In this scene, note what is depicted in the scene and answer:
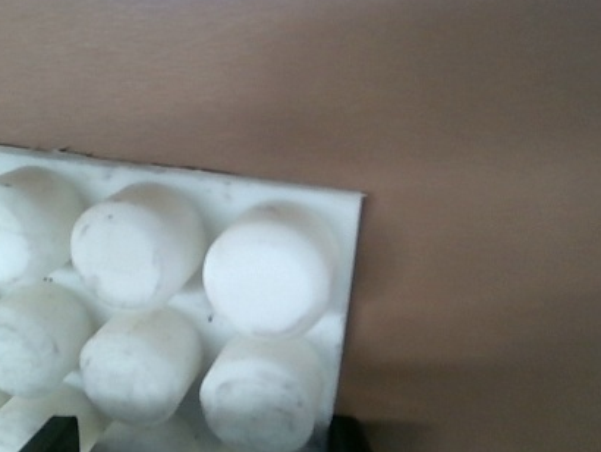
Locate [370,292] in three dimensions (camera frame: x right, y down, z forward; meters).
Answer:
(0.016, 0.016, 0.136)

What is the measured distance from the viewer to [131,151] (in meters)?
0.135

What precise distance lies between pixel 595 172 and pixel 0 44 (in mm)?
136

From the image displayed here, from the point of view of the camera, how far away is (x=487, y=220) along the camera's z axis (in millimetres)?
126

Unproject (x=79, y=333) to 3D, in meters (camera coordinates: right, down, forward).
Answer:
(-0.057, 0.028, 0.141)

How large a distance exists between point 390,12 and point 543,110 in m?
0.036

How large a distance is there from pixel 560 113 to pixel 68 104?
109 millimetres

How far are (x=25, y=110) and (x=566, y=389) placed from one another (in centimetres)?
14.6

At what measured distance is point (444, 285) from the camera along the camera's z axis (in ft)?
0.435

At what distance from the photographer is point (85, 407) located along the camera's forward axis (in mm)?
149

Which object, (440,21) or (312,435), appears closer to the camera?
(440,21)

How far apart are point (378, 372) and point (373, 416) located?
1.3 cm

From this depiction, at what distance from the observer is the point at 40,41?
0.129 metres

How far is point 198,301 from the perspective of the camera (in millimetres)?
139

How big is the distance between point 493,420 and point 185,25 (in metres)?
0.118

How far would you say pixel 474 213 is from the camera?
0.126 meters

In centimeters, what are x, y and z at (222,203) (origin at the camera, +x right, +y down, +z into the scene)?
(-1.8, -0.5, 13.0)

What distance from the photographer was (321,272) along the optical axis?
117mm

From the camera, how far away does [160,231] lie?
12.2 cm

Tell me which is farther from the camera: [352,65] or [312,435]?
[312,435]

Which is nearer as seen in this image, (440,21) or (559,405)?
(440,21)
